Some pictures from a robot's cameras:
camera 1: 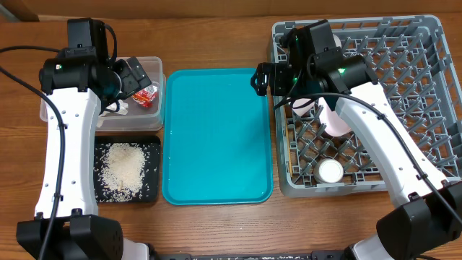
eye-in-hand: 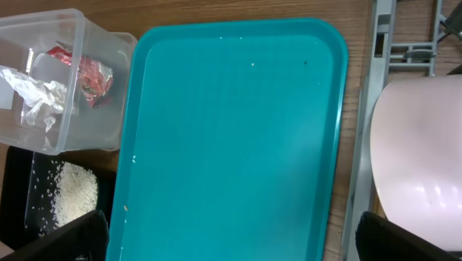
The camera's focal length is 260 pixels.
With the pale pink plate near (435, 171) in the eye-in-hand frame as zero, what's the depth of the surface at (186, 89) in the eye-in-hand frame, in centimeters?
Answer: 23.1 cm
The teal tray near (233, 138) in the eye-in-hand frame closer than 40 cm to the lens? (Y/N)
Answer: Y
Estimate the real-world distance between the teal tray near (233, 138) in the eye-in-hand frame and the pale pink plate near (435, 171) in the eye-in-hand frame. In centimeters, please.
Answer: 22.1 cm
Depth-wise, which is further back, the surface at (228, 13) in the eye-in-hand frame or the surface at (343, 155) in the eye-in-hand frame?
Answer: the surface at (228, 13) in the eye-in-hand frame
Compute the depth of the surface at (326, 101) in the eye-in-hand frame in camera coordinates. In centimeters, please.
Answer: 28.2 cm
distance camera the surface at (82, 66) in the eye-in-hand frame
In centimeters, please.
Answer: 32.5 cm
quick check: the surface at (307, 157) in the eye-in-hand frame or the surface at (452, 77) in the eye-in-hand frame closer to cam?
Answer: the surface at (452, 77) in the eye-in-hand frame
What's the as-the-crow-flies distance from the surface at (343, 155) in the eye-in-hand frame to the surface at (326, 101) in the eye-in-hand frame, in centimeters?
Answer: 6.0 cm
